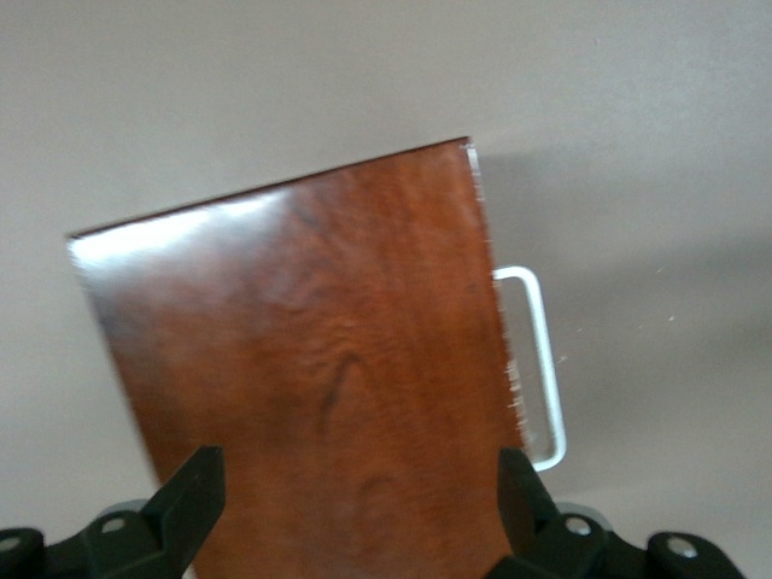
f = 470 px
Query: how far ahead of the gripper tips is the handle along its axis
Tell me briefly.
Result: 33.8 centimetres ahead.
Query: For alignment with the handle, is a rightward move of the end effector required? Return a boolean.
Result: true
